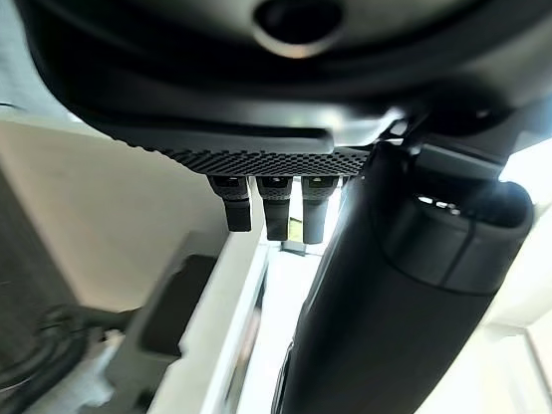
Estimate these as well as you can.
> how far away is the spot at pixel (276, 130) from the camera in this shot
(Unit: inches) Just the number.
2.6
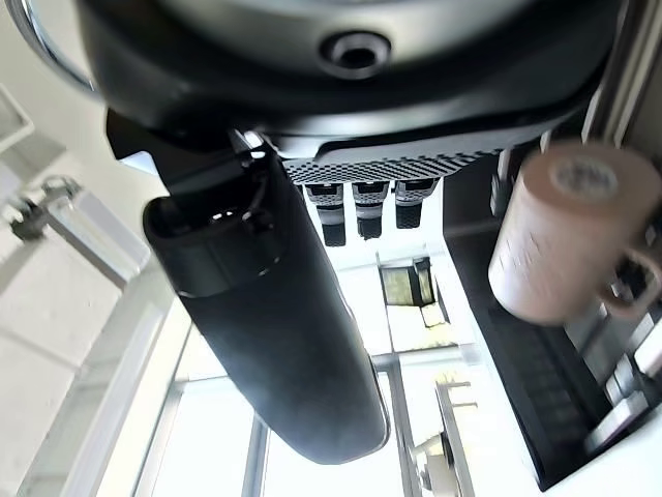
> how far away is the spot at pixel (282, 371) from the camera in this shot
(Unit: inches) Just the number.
3.2
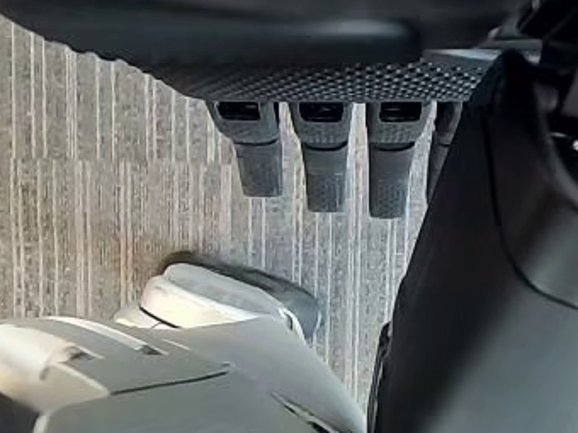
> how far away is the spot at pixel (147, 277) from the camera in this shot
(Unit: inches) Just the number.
25.4
